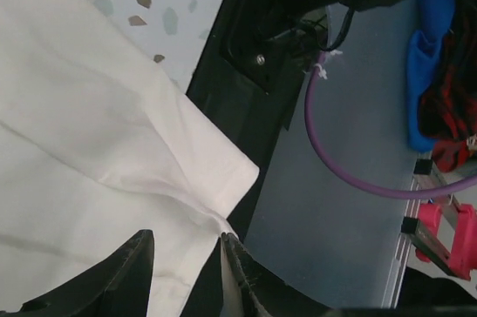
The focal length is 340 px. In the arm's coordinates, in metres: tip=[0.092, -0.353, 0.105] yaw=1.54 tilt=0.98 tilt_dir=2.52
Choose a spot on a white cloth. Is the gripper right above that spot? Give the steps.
White cloth: at (63, 147)
Where the gripper would land: (94, 208)
Offset right in the image ≈ -0.019 m
Offset up in the image ≈ 0.039 m
Image right, in the arm's axes = (cos(yaw), sin(yaw)) = (cos(1.54), sin(1.54)) = (0.031, 1.000)
Image up, in the arm's axes = (-sin(yaw), cos(yaw)) = (-1.000, 0.031)
Move = offset right × image right + offset up × image up = -0.019 × (0.031, 1.000) + 0.039 × (-1.000, 0.031) = (-0.040, -0.018) m
New position = tip + move = (0.092, -0.353) + (-0.040, -0.018) = (0.052, -0.371) m
Length of the move = √((-0.040)² + (-0.018)²) = 0.044 m
Lined up (within 0.02 m)? 0.044 ≥ 0.02, so no
